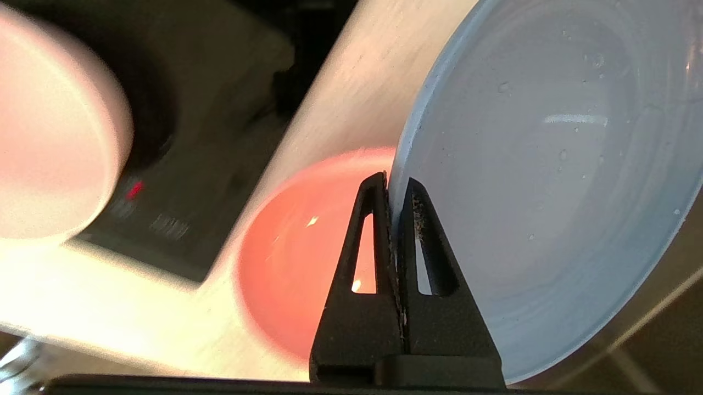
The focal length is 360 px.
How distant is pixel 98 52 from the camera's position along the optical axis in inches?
7.69

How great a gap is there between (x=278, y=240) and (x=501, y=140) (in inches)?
6.18

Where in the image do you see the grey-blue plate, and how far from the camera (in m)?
[548,181], 0.191 m

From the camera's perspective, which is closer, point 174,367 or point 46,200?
point 46,200

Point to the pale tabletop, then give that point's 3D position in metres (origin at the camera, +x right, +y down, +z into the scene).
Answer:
[351,93], at (-0.001, -0.070, 0.228)

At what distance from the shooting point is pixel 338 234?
27.5 cm

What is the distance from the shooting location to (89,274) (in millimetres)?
259

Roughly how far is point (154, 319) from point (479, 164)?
271mm

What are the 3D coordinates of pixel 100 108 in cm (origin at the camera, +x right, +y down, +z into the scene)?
(-12.4, -4.6, 17.3)

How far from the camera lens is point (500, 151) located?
16.8 cm

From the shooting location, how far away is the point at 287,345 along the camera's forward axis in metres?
0.264

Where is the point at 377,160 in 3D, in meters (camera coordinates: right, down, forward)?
(0.016, -0.027, 0.232)

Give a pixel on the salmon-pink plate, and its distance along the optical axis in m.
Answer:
(296, 252), 0.265 m

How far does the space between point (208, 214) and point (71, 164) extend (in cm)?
8.4

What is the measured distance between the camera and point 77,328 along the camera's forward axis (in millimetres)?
278

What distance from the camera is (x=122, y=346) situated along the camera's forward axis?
11.51 inches

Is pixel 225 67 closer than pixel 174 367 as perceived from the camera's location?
Yes

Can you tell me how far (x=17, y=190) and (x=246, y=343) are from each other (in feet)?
0.641

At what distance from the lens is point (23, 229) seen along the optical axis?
0.199 meters
